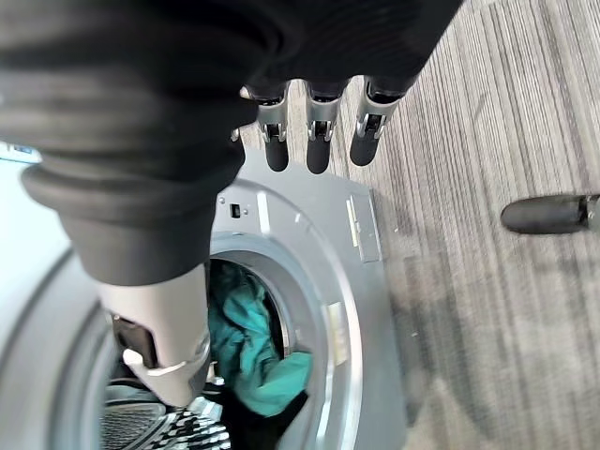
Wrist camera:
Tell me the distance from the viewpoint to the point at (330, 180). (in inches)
20.1 in
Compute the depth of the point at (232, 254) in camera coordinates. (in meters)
0.336 m
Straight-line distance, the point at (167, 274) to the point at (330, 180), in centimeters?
47.1 cm
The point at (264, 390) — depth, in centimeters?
41.9 cm
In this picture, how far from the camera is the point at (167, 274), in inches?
2.6 in
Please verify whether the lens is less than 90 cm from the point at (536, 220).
yes
